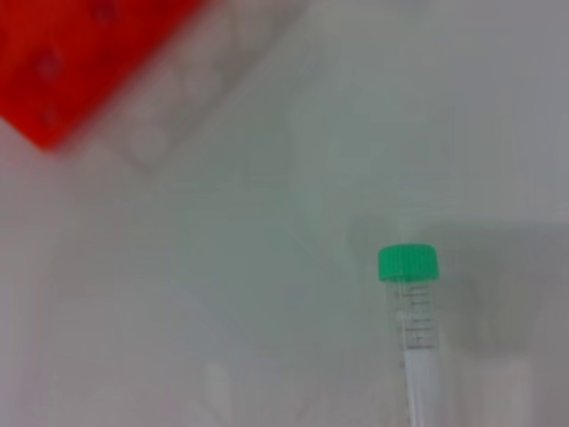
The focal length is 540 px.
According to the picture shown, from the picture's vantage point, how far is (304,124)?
23.6 cm

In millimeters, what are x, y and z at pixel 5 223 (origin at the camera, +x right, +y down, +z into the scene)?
(-118, 4, 226)

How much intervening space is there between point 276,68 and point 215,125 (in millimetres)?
39

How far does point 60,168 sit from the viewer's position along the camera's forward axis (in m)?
0.233

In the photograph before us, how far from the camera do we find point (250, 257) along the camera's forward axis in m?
0.221

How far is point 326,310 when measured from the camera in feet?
0.714

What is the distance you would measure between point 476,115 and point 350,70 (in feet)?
0.195

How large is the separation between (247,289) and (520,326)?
0.364ft

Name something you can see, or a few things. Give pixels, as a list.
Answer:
- tube (413, 334)

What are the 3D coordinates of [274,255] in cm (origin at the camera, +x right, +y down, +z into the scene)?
(-0.7, 1.7, 22.1)

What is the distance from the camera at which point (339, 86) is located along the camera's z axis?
9.54 inches

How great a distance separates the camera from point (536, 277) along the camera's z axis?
22.4cm

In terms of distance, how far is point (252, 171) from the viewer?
22.9 cm

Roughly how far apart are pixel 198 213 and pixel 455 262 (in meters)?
0.109

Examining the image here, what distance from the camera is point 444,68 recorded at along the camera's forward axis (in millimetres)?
248
